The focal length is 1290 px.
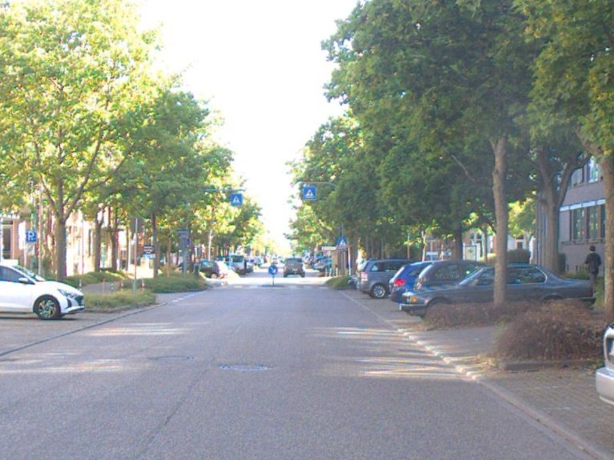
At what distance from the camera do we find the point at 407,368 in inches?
766

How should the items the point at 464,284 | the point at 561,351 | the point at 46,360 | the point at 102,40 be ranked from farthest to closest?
the point at 102,40 → the point at 464,284 → the point at 46,360 → the point at 561,351

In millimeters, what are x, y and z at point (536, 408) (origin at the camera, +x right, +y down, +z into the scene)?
(2494, 1840, 13939)

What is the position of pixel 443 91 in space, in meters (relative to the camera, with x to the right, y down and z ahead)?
(2.46, -2.40, 23.44)

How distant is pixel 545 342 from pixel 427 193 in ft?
113

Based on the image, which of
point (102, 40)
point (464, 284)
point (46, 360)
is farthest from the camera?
point (102, 40)

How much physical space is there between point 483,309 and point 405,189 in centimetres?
2101

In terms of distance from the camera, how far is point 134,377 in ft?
57.5

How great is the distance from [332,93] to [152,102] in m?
10.4

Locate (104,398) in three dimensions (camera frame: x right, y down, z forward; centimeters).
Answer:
(-233, 186, 1490)

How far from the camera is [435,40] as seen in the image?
2147cm

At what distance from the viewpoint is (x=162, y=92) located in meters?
39.9

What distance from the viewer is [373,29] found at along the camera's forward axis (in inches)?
769

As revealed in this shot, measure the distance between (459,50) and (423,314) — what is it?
10576 millimetres

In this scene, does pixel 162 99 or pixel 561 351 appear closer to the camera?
pixel 561 351

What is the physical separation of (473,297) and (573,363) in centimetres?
1358

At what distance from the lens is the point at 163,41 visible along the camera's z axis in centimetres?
4109

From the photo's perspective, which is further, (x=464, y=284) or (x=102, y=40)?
(x=102, y=40)

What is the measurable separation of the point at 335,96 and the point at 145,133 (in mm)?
9986

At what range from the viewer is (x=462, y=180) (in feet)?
164

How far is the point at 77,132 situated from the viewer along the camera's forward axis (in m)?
39.2

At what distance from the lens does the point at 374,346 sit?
80.9 ft
